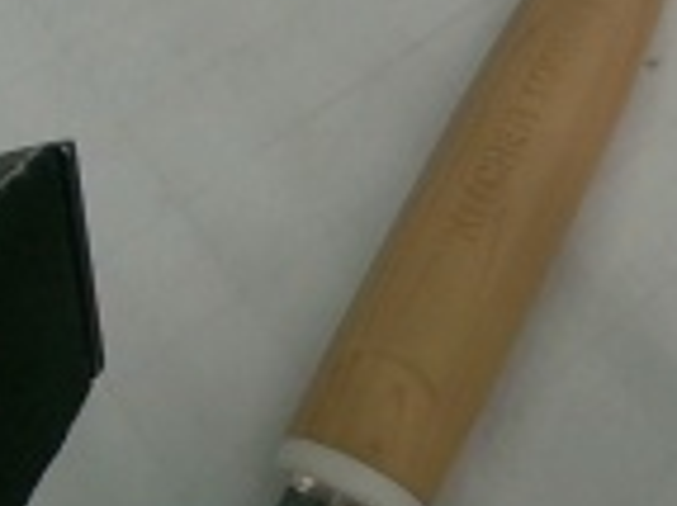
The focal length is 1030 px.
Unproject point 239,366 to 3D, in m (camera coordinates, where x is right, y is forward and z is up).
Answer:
(-0.014, 0.157, -0.016)

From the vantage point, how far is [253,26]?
0.182m

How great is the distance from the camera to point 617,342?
5.90 inches

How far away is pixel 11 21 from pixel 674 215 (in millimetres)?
121

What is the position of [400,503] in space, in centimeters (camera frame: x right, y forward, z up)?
(0.8, 13.1, -3.1)

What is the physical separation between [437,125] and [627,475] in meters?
0.063

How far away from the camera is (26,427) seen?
81mm

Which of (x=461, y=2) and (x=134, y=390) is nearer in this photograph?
(x=134, y=390)

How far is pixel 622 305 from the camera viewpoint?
0.499ft

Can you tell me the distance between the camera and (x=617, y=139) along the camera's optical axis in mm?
163

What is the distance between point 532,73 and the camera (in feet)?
0.499

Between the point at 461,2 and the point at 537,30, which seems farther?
the point at 461,2

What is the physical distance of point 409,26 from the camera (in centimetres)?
17.8

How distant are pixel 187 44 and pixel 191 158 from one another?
0.076 feet

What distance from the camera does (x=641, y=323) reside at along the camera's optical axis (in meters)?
0.151

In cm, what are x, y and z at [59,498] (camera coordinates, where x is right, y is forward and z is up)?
(-3.8, 15.3, -3.4)

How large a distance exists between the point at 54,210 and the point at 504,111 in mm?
83

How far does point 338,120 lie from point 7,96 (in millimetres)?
58

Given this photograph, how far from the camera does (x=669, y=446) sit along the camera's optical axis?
0.469 feet
